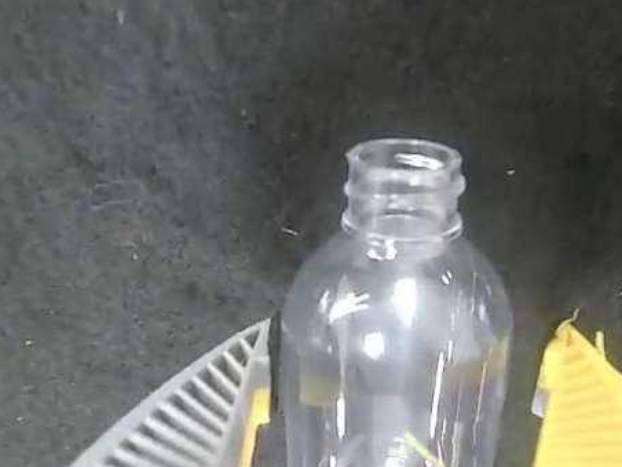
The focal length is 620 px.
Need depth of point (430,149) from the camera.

That's 0.114 m.

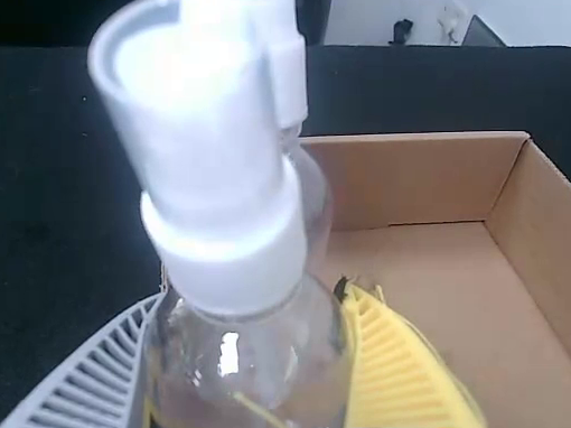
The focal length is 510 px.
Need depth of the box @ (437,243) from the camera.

That's 0.255 m.

